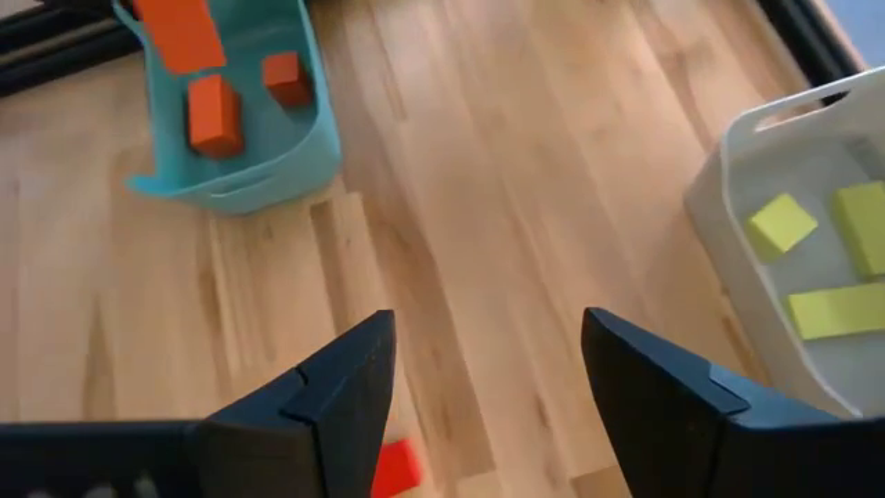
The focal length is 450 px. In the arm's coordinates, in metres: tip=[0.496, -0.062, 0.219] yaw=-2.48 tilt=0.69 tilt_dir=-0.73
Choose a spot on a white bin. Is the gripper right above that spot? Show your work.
White bin: pixel (794, 277)
Going straight down, the gripper lands at: (512, 373)
Gap right in the picture: about 0.197 m
Gap up in the picture: about 0.063 m
Picture right, in the arm's axes = (cos(yaw), sin(yaw)) = (cos(-2.48), sin(-2.48)) = (-0.789, -0.614)
Picture up, in the arm's axes = (-sin(yaw), cos(yaw)) = (0.614, -0.789)
Move = gap right * picture right + gap up * picture up = 0.197 * (-0.789, -0.614) + 0.063 * (0.614, -0.789) = (-0.117, -0.171) m
Goal = tip + move = (0.496, -0.062) + (-0.117, -0.171) = (0.379, -0.233) m
Distance to move = sqrt((-0.117)^2 + (-0.171)^2) = 0.207 m
Lined up (within 0.02 m)? 0.207 >= 0.02, so no
